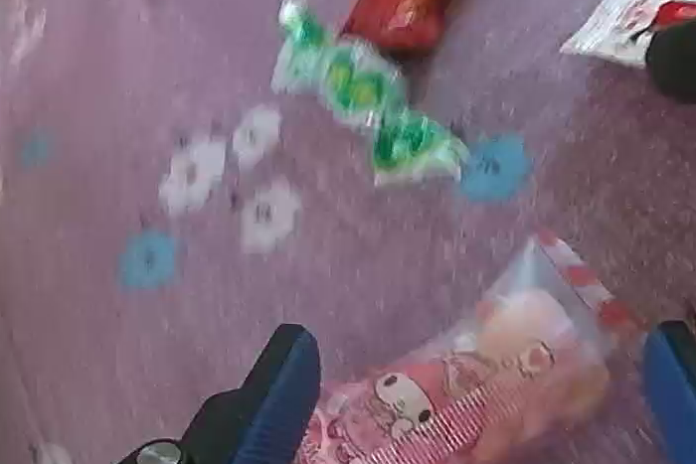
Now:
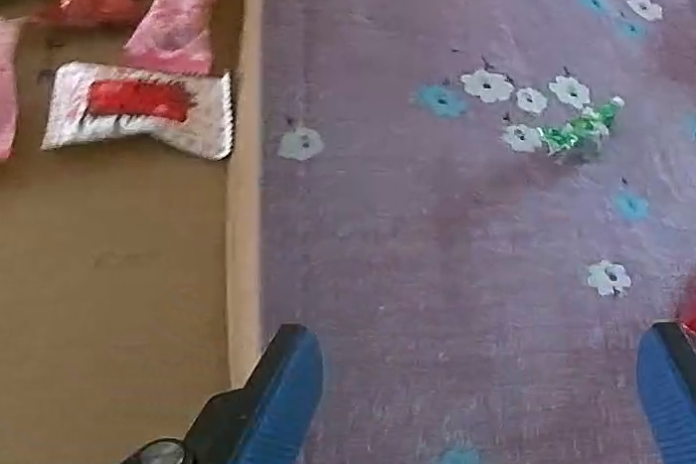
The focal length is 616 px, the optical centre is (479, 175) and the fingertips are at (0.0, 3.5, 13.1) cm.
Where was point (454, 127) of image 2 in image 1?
[179, 293]
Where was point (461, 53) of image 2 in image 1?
[146, 155]
